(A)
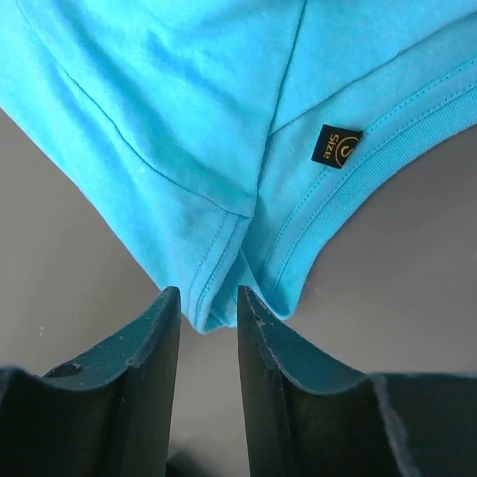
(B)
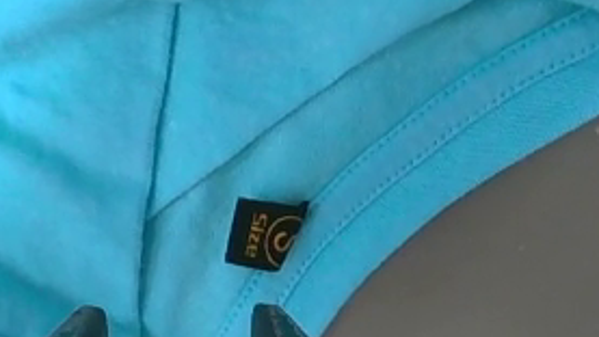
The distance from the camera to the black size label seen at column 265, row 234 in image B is twenty centimetres.
